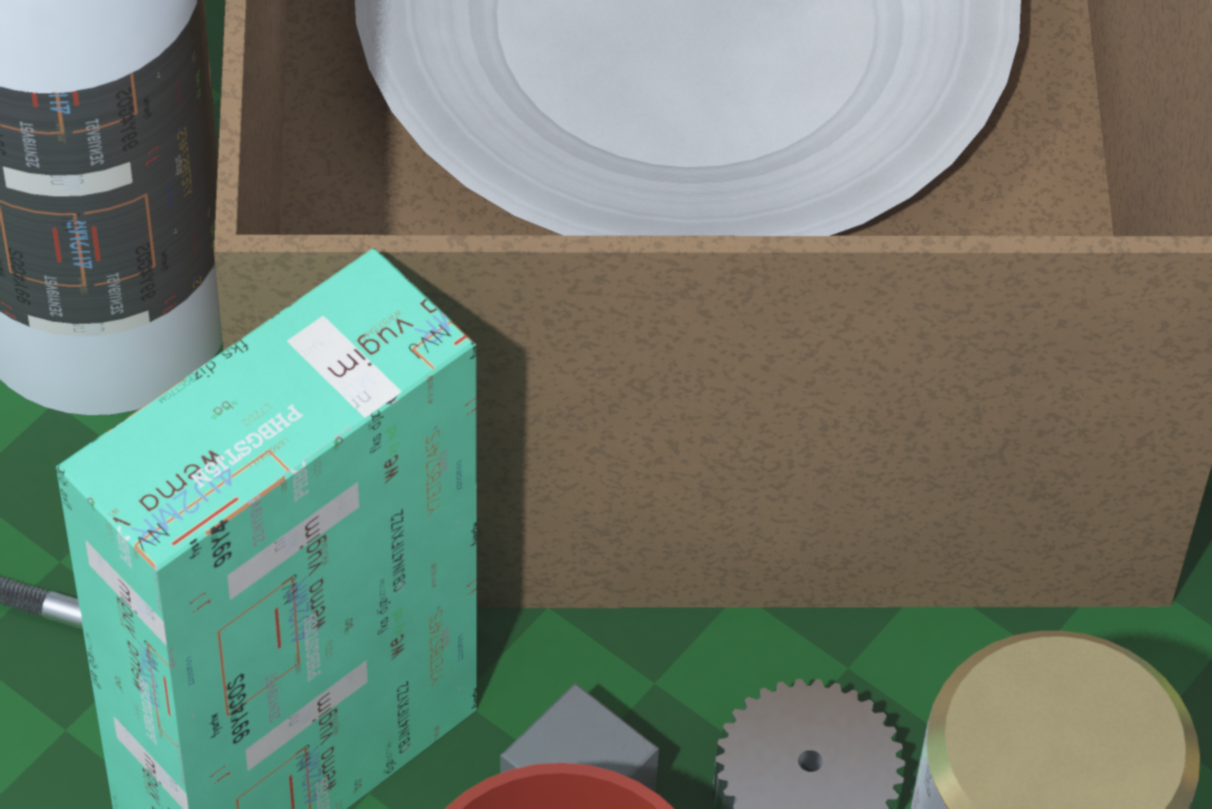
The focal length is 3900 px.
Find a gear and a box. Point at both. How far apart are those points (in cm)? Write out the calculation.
Gear: pixel (808, 752), depth: about 105.1 cm
Box: pixel (285, 557), depth: about 93.2 cm
Gap in the image plane: about 14.3 cm
Depth gap = 105.1 - 93.2 = 11.9 cm
Distance = sqrt(gap in the image plane^2 + depth gap^2) = sqrt(14.3^2 + 11.9^2) = 18.6 cm
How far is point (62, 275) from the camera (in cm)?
107.0
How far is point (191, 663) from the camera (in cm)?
93.4
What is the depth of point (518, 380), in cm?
100.1
